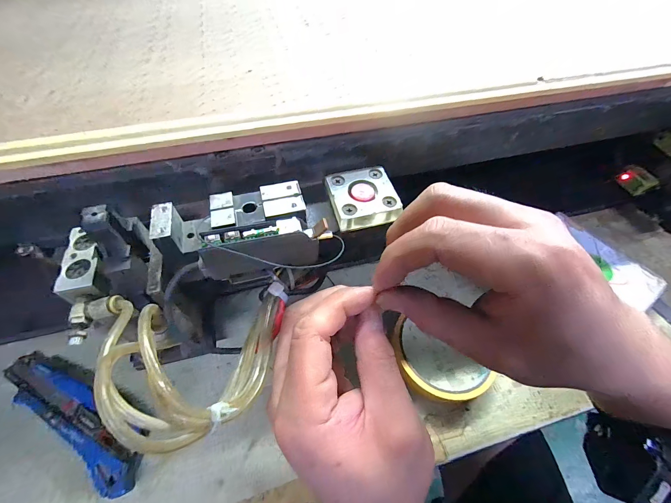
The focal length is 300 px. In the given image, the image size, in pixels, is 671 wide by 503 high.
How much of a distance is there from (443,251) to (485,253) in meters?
0.017

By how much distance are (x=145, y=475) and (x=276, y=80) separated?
0.304m

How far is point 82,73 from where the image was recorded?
20.9 centimetres

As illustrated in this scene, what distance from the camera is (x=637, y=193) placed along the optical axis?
33.9 cm

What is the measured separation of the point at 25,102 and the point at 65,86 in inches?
0.98

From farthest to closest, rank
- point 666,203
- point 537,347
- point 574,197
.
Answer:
point 574,197
point 666,203
point 537,347

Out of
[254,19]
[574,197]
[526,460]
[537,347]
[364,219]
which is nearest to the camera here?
[537,347]

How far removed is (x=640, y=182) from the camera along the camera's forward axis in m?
0.329

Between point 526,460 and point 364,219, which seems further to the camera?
point 526,460

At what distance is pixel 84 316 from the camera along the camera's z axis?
0.146 meters

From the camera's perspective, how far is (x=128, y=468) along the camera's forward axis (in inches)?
8.36

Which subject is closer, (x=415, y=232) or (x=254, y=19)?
(x=415, y=232)

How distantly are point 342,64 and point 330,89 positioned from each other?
0.045 meters

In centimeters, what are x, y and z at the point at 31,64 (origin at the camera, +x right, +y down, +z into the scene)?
(-22.2, -13.7, 21.8)

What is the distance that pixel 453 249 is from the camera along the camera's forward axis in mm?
133

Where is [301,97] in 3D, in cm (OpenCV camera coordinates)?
(-2.2, -10.0, 19.4)

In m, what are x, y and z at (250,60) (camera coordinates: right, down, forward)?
(-0.064, -0.146, 0.227)

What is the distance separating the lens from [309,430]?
0.133m

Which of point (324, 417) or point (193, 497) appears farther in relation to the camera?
point (193, 497)

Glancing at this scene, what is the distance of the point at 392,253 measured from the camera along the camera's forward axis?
15.1 cm

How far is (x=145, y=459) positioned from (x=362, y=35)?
0.385 m

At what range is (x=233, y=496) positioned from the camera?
0.715 ft

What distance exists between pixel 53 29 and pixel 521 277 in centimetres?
39.6
